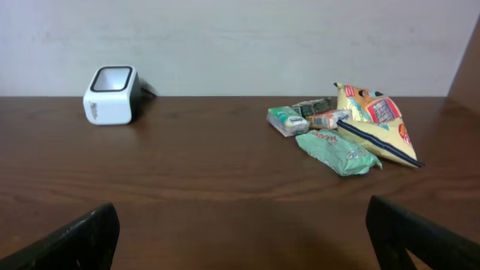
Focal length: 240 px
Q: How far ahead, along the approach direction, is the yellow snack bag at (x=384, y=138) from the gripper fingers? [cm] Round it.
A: 25
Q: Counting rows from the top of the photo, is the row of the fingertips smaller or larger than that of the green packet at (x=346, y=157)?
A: larger
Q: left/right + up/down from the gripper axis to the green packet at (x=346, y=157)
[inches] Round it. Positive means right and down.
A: [6, 4]
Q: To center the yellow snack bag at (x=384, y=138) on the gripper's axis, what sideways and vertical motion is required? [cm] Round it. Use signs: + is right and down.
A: [22, 8]
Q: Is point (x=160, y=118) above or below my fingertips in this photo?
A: above
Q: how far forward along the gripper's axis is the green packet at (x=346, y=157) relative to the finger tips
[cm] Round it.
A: 23
